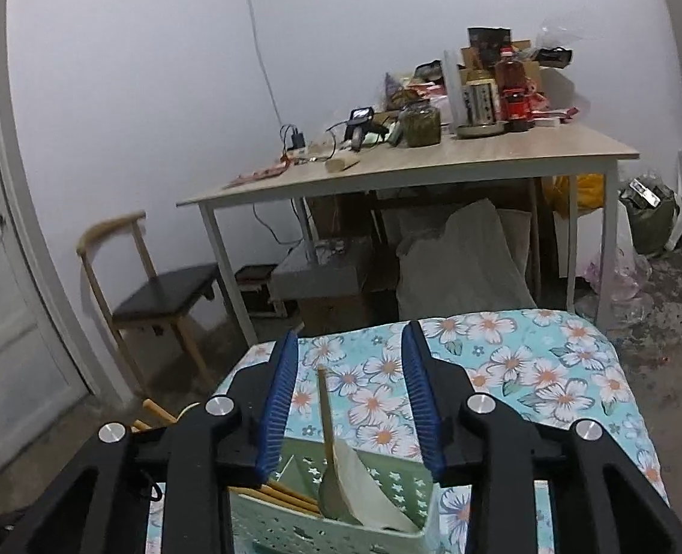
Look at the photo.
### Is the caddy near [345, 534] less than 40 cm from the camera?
yes

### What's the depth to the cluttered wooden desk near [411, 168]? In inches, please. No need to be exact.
The z-distance from the camera to the cluttered wooden desk near [411, 168] is 30 in.

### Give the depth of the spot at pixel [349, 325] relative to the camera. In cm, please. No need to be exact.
The spot at pixel [349, 325] sits 125 cm from the camera.

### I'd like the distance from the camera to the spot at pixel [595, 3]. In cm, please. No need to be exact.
The distance from the camera to the spot at pixel [595, 3] is 117 cm.

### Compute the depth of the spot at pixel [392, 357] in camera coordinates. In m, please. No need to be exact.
From the viewpoint of this photo, the spot at pixel [392, 357] is 0.53 m away.

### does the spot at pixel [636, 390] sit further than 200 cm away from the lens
no

